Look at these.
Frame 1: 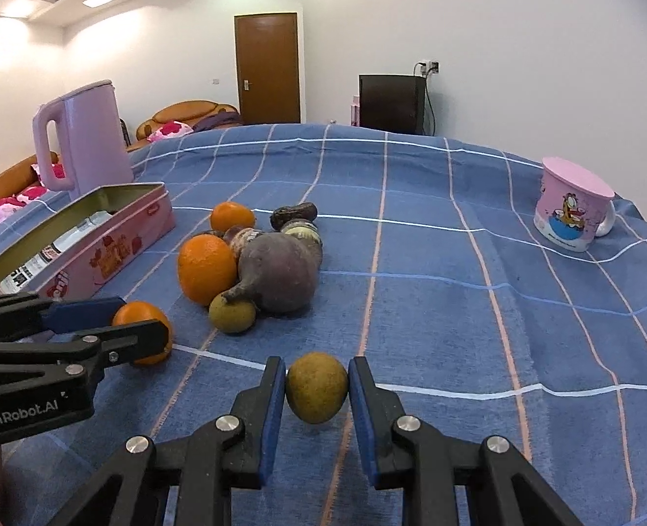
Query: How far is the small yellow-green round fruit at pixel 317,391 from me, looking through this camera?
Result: 10.2 centimetres
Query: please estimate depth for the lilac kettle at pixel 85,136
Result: 35.8 centimetres
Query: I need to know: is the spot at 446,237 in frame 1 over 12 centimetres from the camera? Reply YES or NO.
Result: YES
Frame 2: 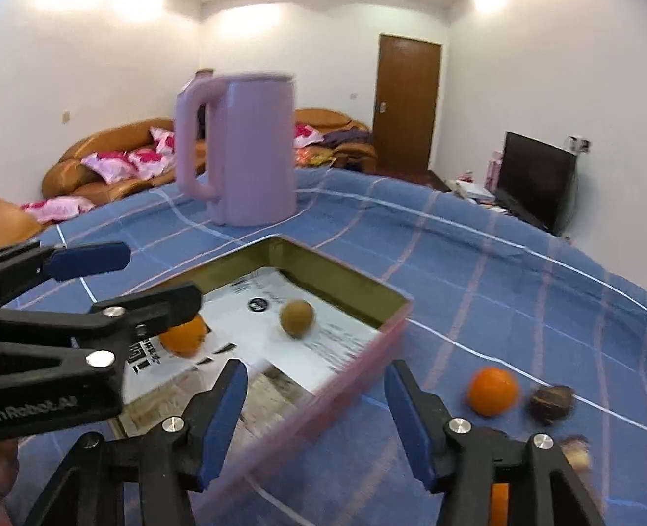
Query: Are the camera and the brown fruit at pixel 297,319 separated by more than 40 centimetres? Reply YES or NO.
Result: NO
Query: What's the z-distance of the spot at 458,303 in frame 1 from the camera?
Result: 18.6 centimetres
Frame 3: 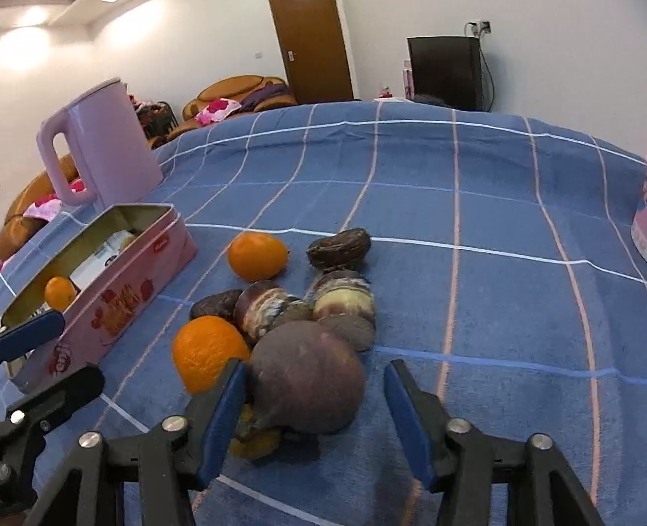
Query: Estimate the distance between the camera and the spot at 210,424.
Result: 7.2 centimetres
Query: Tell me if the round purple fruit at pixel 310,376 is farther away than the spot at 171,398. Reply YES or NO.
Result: NO
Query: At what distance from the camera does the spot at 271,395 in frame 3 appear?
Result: 10.1 centimetres
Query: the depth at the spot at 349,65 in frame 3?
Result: 363.4 centimetres
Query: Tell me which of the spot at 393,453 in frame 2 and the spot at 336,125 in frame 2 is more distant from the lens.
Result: the spot at 336,125 in frame 2
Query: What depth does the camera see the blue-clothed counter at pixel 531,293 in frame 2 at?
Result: 28.6 centimetres
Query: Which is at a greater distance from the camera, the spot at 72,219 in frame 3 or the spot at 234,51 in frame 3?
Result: the spot at 234,51 in frame 3
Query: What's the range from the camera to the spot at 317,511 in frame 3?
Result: 9.2 centimetres
